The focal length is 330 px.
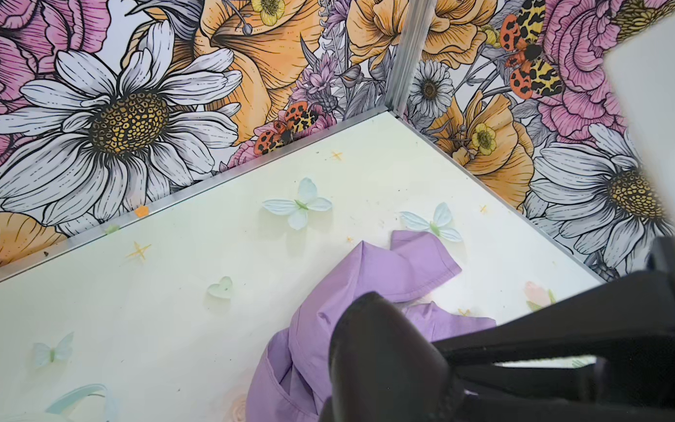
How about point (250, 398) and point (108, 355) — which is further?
point (108, 355)

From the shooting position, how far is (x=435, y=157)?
0.720m

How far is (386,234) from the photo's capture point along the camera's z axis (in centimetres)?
57.0

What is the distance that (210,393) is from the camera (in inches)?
15.37

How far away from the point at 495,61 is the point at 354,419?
2.346 ft

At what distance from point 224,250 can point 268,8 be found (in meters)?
0.343

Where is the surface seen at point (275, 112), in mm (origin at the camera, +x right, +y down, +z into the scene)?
(-115, -172, 632)

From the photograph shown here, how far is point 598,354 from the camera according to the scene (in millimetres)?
85

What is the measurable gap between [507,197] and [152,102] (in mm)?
693

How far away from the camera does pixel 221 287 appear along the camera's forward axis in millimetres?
476

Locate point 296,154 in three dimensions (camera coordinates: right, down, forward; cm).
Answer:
(-7.9, -10.4, 66.6)

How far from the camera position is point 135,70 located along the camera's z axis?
1.426 ft

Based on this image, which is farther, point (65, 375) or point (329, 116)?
point (329, 116)

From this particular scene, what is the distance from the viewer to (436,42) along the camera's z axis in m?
0.716

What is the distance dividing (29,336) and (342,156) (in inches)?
20.95

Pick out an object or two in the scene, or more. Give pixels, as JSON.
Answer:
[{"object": "belt", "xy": [381, 365]}]

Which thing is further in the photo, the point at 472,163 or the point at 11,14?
the point at 472,163

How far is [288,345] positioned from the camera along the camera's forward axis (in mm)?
396
